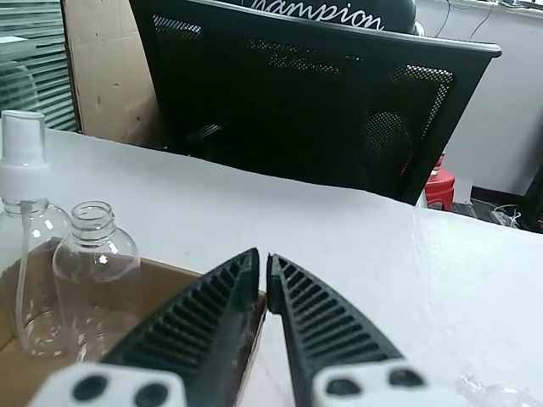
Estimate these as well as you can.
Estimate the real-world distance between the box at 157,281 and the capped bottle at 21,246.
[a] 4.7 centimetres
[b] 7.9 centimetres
[b] 7.9 centimetres
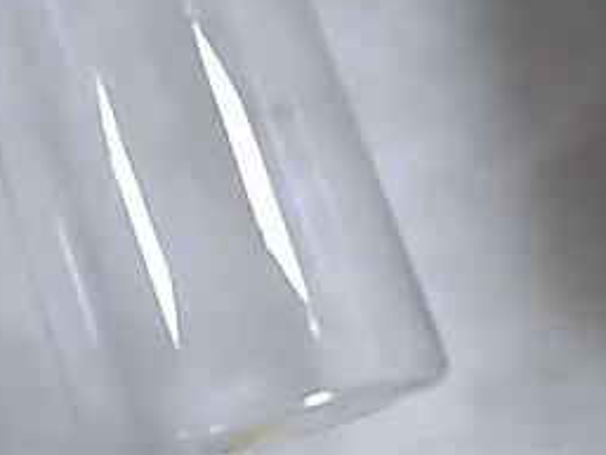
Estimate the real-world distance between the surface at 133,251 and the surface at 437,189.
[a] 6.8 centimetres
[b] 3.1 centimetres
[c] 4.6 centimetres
[c] 4.6 centimetres
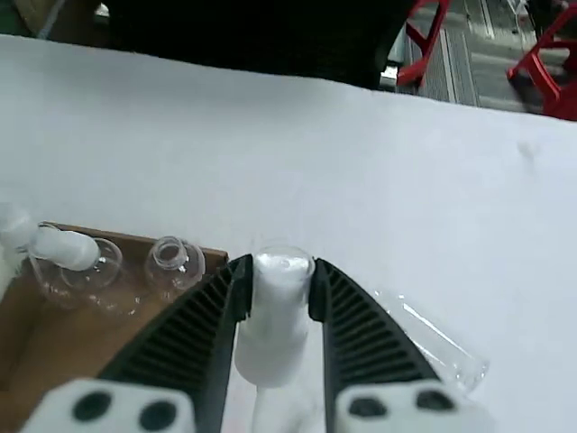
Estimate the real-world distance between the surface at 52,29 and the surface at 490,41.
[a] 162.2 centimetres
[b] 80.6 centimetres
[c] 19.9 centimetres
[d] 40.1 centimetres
[a] 162.2 centimetres
